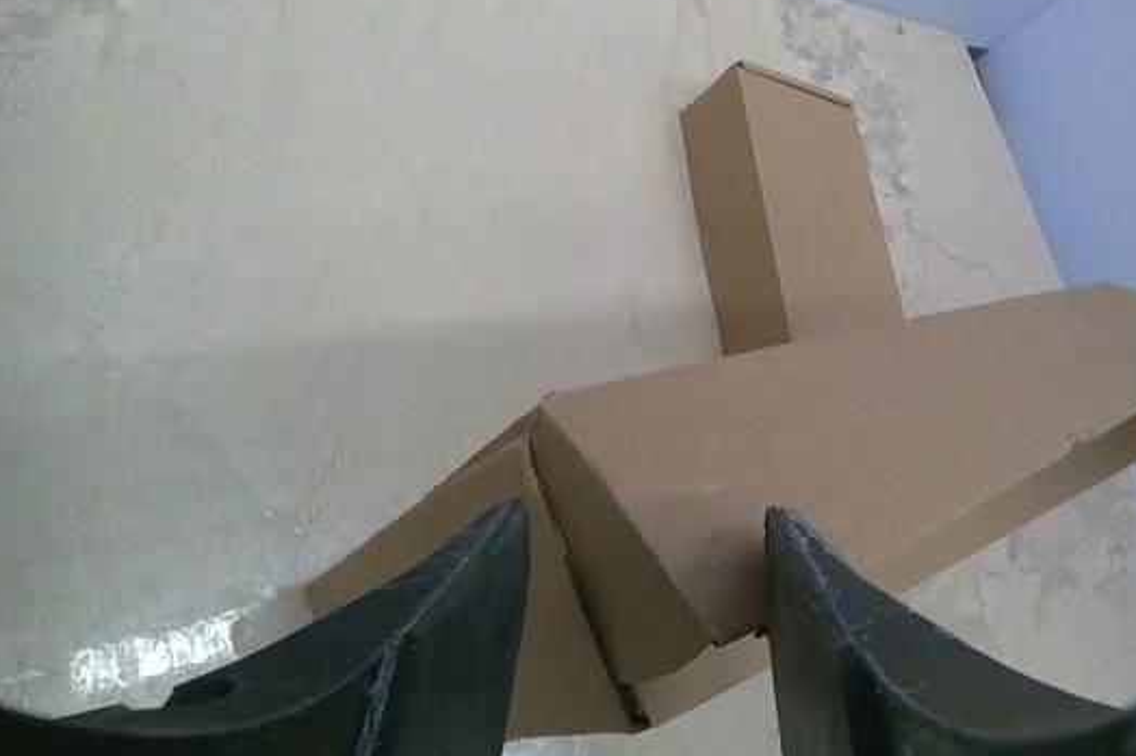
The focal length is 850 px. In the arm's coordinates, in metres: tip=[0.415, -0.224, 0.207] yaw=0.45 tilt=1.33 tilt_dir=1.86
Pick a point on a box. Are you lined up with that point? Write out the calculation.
Box: pixel (794, 250)
Going straight down, the gripper lands at: (643, 527)
Gap right in the image ≈ 0.173 m
Gap up in the image ≈ 0.207 m
Image right, in the arm's axes = (cos(yaw), sin(yaw)) = (cos(0.45), sin(0.45)) = (0.900, 0.435)
Image up, in the arm's axes = (-sin(yaw), cos(yaw)) = (-0.435, 0.900)
Move = gap right * image right + gap up * image up = 0.173 * (0.900, 0.435) + 0.207 * (-0.435, 0.900) = (0.066, 0.262) m
New position = tip + move = (0.415, -0.224) + (0.066, 0.262) = (0.481, 0.038) m
Distance to move = sqrt(0.066^2 + 0.262^2) = 0.270 m
Lined up (within 0.02 m)? 0.270 >= 0.02, so no
